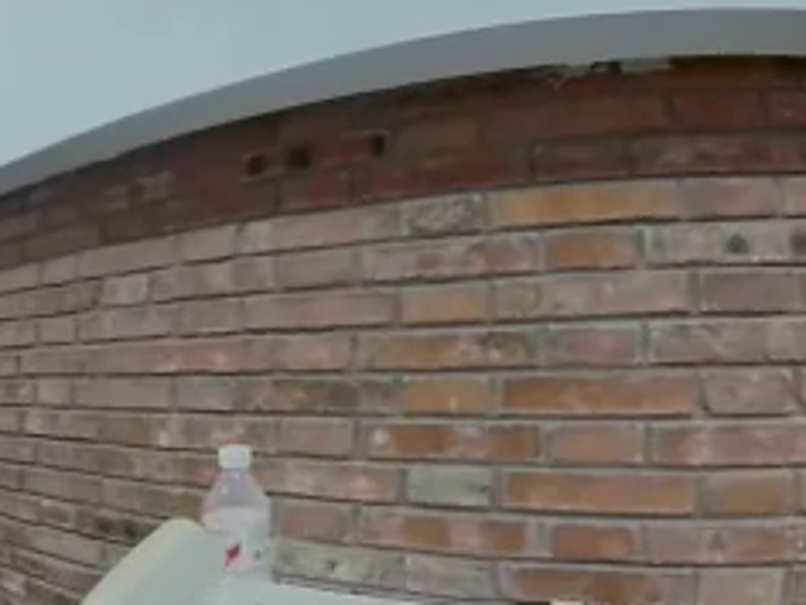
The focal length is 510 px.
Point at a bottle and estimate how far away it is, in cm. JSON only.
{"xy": [240, 514], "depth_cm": 50.8}
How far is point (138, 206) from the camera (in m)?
0.846
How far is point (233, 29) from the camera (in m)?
0.612
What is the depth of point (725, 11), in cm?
40.7
